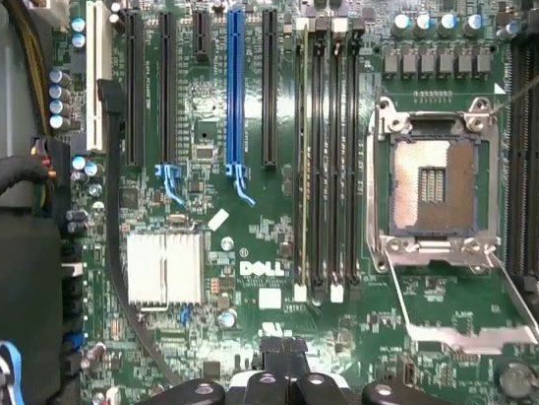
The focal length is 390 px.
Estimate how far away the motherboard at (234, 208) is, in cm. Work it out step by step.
Physical size: about 26.3 cm
Edges: (73, 208), (508, 208)
Size in the image = 508 - 73 = 435 px
Depth = focal length * physical size / size in the image = 390 * 26.3 / 435 = 23.6 cm
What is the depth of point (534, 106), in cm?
22.1
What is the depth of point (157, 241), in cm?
23.0
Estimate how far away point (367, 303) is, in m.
0.233
